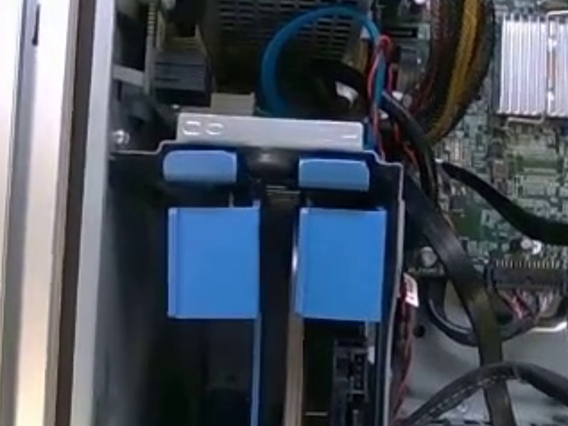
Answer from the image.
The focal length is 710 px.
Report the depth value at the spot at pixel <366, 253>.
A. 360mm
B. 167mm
B. 167mm
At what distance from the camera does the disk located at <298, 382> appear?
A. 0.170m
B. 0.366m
A. 0.170m
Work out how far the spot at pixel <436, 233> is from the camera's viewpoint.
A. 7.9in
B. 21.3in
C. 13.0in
A. 7.9in
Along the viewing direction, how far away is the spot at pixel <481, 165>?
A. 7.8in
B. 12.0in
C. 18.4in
B. 12.0in
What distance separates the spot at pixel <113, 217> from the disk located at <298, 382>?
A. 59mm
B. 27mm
A. 59mm
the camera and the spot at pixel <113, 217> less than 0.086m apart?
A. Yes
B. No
B. No
